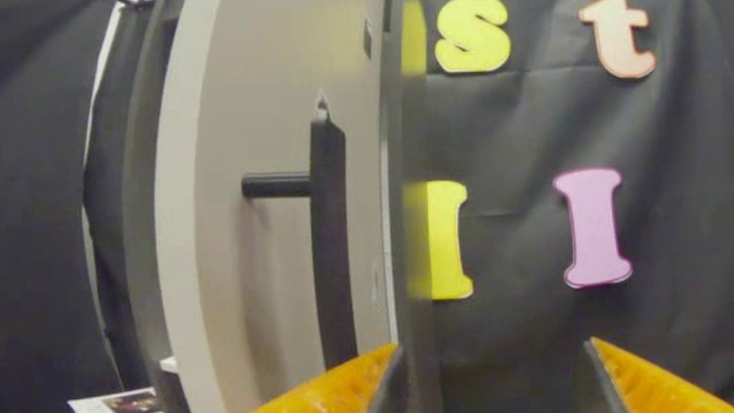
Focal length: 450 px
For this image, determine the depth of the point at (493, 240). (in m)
about 0.90 metres

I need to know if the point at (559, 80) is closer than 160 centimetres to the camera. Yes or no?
yes

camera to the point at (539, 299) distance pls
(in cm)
about 86 centimetres

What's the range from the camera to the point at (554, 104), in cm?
about 87 centimetres

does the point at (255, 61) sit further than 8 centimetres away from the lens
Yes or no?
yes

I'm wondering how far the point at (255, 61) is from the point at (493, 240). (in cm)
about 82 centimetres

